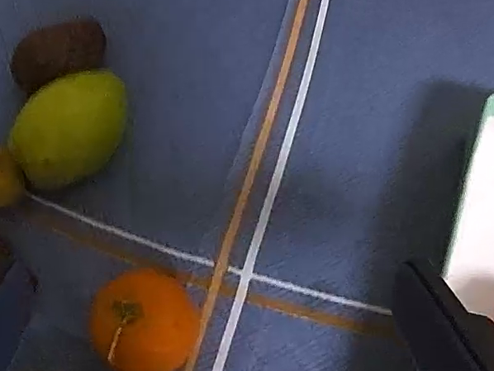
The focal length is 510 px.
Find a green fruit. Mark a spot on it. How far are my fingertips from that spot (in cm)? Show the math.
Where the fingertips would meet: pixel (211, 264), depth ≈ 12.9 cm
Green fruit: pixel (69, 126), depth ≈ 17.6 cm
Ahead = object depth − fingertip depth = 17.6 − 12.9 = 4.7 cm
Right of the fingertips ≈ -5.0 cm
Down from the fingertips ≈ -3.6 cm
Straight-line distance = √(ahead² + right² + down²) = √(4.7² + (-5.0)² + (-3.6)²) = 7.7 cm
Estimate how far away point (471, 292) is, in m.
0.151
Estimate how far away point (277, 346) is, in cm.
15.7
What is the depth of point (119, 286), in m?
0.150
